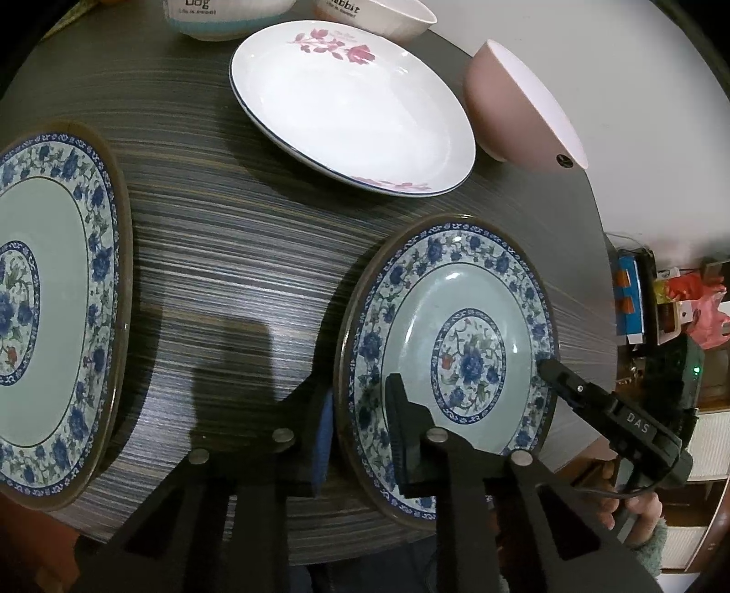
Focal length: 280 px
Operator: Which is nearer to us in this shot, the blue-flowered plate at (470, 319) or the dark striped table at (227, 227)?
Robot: the dark striped table
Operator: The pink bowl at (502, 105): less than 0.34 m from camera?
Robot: yes
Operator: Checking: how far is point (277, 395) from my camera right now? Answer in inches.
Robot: 4.6 in
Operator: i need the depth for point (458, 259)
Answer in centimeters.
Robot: 16.5 cm
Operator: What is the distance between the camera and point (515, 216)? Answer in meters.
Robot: 0.230 m
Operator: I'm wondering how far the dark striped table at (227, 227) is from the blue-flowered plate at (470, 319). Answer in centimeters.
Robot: 14.8 cm
